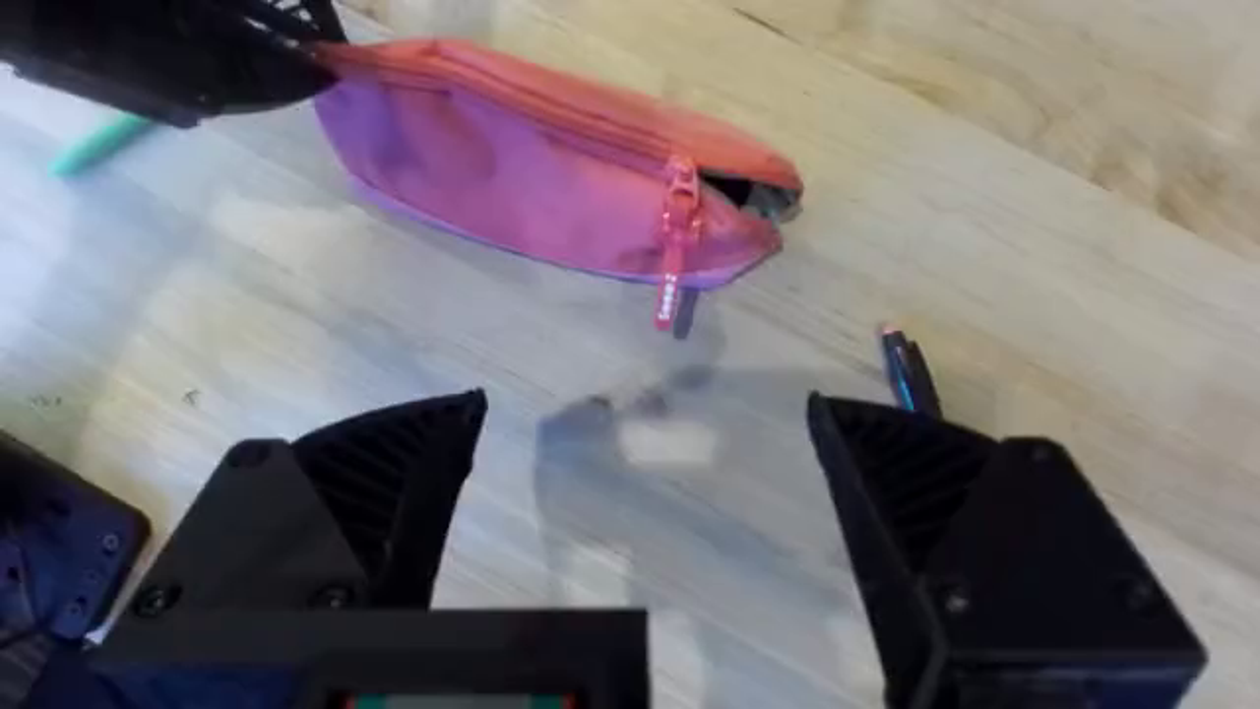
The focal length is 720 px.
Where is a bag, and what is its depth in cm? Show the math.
Pixel: (601, 180)
Edges: (318, 58), (764, 257)
Span in the image = √((764 - 318)² + (257 - 58)²) = 488 px
Physical span ≈ 19.7 cm
Depth = focal length · physical span / span in the image = 720 · 19.7 / 488 = 29.1 cm
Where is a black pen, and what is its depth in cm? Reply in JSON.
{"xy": [908, 365], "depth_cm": 35.0}
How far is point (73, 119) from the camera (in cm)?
39.0
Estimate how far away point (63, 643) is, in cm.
37.3
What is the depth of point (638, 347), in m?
0.367
